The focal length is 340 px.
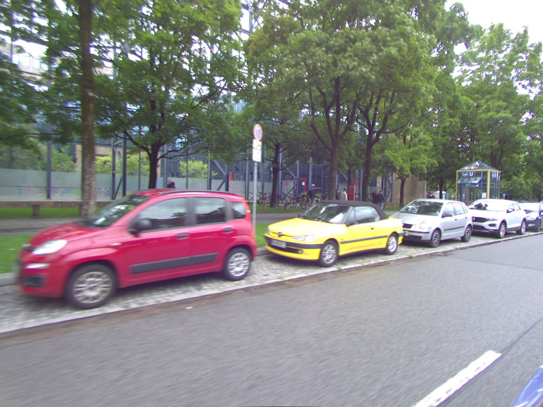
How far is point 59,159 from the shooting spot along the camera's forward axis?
108ft

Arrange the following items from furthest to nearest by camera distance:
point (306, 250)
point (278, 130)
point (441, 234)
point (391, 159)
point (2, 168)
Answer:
point (391, 159) > point (2, 168) > point (278, 130) > point (441, 234) > point (306, 250)

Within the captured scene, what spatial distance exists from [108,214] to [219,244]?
6.23 feet

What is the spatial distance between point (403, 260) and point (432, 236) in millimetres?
1140

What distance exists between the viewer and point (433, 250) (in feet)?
31.4

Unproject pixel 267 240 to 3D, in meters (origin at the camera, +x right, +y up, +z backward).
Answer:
(-0.08, -0.83, -7.87)

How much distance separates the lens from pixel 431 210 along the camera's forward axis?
1203cm

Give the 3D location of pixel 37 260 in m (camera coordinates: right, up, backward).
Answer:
(-2.85, -0.67, -4.20)

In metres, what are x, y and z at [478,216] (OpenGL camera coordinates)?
(8.47, -0.51, -13.58)

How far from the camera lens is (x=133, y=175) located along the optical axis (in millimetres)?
25858

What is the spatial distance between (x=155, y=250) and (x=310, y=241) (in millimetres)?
3208

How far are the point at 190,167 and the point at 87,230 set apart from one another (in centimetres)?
3112

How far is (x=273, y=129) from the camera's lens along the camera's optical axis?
17.5m

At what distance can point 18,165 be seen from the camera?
26198mm

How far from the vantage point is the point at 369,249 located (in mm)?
8179

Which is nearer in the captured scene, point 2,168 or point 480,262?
point 480,262

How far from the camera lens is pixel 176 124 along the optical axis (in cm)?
1479

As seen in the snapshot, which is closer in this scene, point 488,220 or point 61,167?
point 488,220

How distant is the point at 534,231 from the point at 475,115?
19202mm

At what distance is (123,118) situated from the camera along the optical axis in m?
16.3

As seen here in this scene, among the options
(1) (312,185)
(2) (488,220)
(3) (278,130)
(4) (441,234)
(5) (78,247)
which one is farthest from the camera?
(1) (312,185)

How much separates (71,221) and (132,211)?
3.74 ft

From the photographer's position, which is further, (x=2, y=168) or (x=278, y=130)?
(x=2, y=168)
